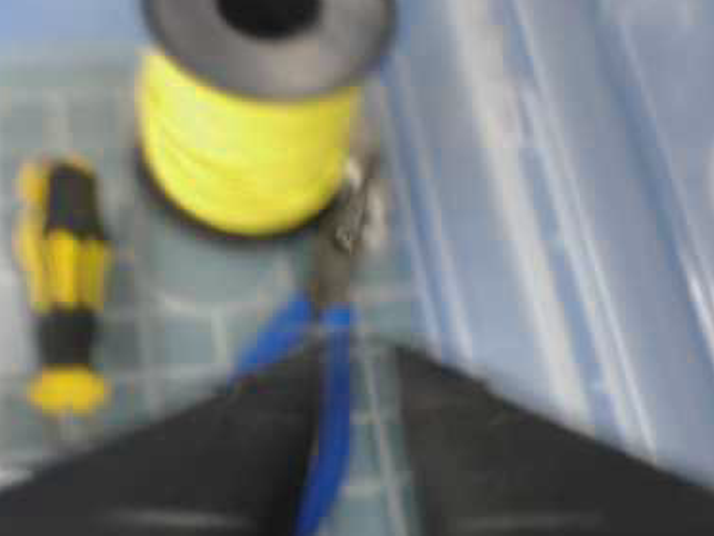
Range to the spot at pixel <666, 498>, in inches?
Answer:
4.3 in.
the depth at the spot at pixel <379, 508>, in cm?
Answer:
40.1 cm.
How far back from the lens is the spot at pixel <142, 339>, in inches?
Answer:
16.8 in.
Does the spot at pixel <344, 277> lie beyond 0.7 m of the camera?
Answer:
No.
